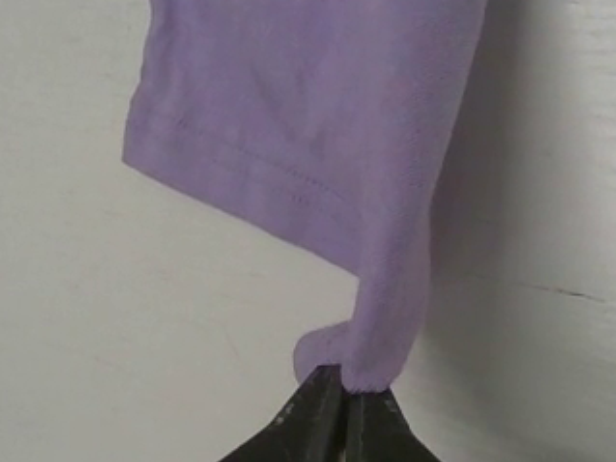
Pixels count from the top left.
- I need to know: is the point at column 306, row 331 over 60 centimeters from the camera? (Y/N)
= N.
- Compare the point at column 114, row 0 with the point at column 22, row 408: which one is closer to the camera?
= point at column 114, row 0
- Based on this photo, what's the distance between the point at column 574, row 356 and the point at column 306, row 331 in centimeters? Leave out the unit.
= 8.2
